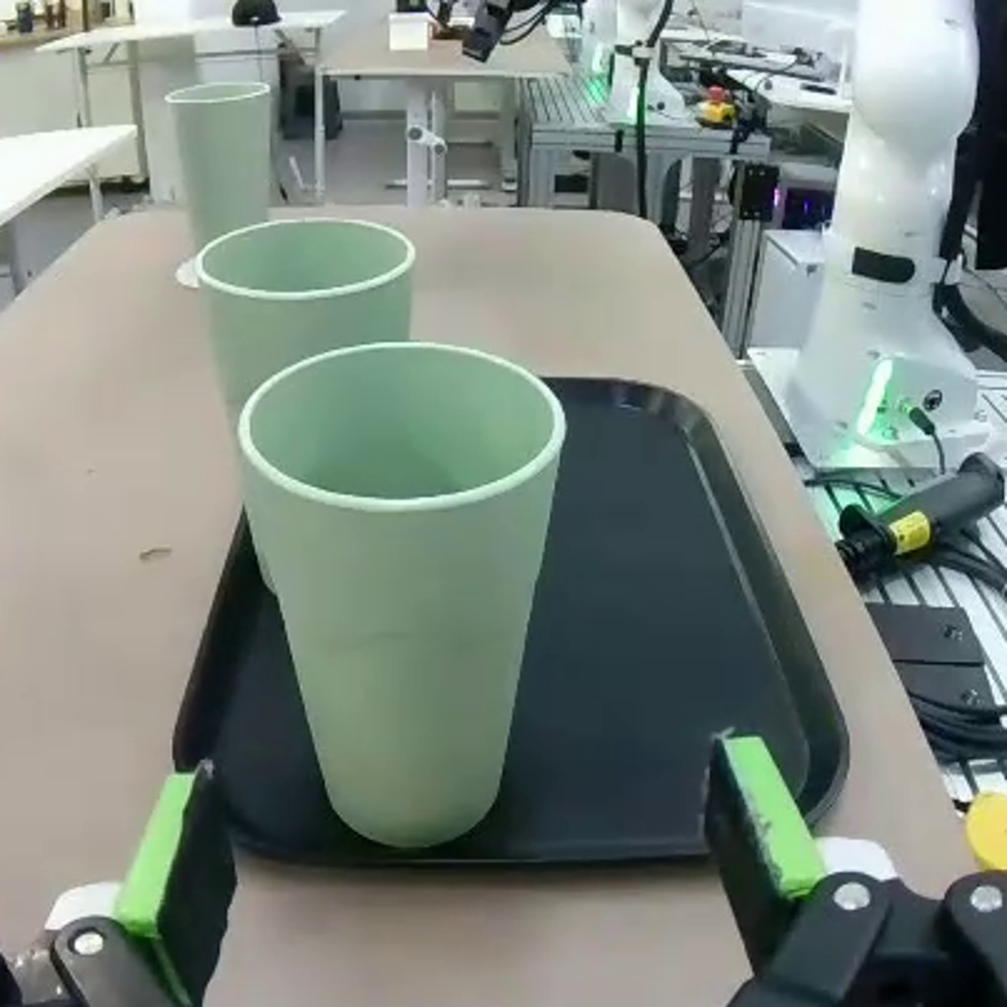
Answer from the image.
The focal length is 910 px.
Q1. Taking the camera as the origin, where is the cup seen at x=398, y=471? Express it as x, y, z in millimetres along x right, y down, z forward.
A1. (-30, -1, 301)

